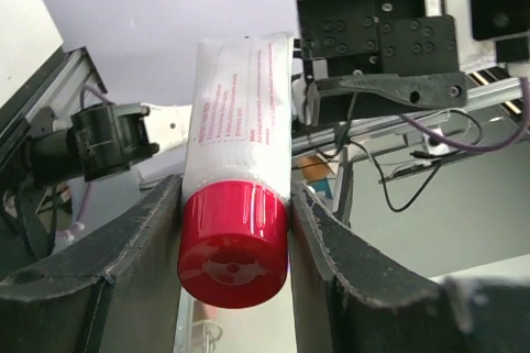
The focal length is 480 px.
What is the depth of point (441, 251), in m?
3.017
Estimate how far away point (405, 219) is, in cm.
328.8
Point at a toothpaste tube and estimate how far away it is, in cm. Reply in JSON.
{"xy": [238, 157], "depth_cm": 13.7}
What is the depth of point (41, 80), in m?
0.674
